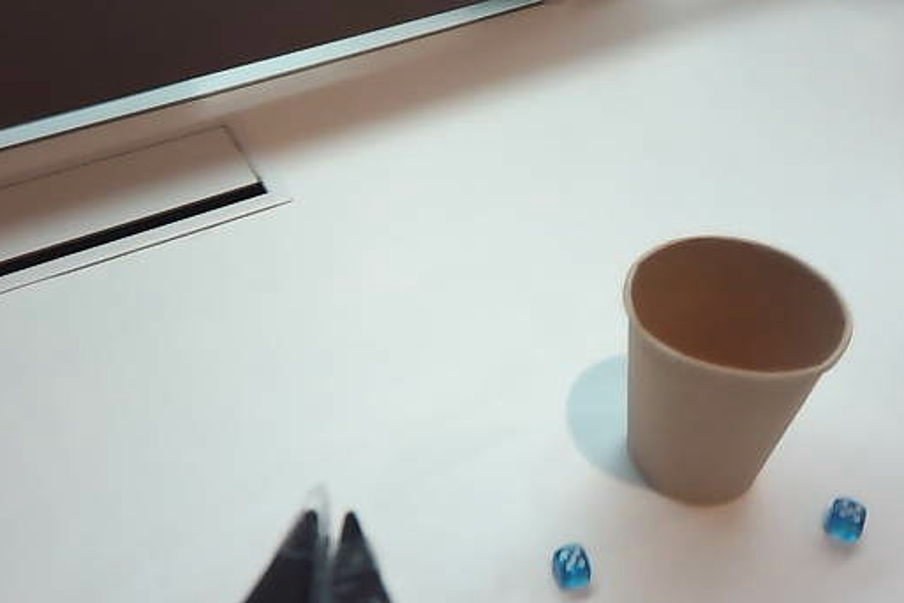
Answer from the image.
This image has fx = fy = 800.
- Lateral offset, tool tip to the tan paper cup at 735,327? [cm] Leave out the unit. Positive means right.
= 14.0
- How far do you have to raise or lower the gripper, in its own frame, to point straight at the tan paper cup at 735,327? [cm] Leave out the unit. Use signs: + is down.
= 11.3
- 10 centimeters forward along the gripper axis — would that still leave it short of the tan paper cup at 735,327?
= Yes
